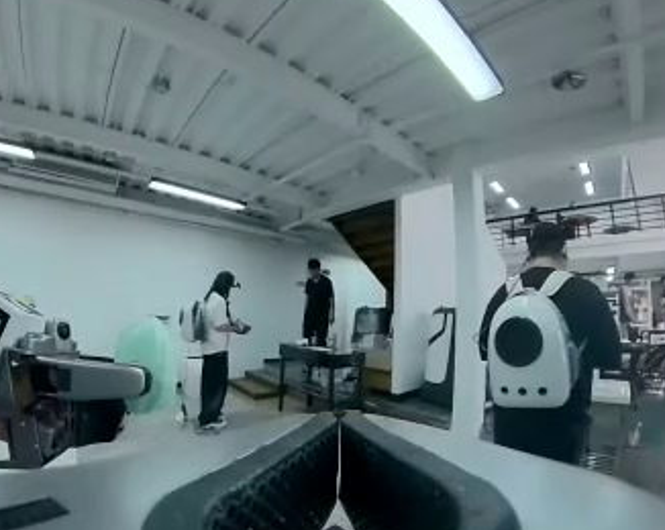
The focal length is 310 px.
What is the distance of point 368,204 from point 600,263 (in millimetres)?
6107

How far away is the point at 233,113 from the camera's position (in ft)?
7.979

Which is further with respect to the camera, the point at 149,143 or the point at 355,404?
the point at 355,404

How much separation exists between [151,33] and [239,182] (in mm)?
2194

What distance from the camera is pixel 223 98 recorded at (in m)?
2.244

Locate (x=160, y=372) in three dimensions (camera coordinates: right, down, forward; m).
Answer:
(-0.148, 0.092, 0.238)

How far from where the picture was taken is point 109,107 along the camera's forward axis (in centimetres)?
218.2

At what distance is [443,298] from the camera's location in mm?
3650

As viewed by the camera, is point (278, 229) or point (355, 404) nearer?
point (355, 404)

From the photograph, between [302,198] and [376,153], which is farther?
[302,198]

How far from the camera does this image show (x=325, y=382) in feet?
12.015

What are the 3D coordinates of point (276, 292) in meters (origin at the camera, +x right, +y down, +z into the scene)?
(-0.974, 0.479, 5.285)

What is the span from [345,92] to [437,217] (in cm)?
210.8

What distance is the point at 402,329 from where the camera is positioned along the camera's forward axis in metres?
3.284

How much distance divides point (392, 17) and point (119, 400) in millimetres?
1998

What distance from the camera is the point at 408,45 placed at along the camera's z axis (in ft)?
5.365

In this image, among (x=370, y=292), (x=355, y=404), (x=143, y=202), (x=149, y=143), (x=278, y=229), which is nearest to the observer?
(x=149, y=143)

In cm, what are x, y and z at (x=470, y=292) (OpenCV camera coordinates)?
(118.3, 23.8, 251.2)

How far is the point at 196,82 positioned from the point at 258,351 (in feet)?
13.545

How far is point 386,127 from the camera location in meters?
2.535

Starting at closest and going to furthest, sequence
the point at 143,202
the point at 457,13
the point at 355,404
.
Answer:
the point at 457,13
the point at 355,404
the point at 143,202

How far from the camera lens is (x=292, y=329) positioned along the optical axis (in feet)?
17.756

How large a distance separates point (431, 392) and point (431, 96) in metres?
2.857
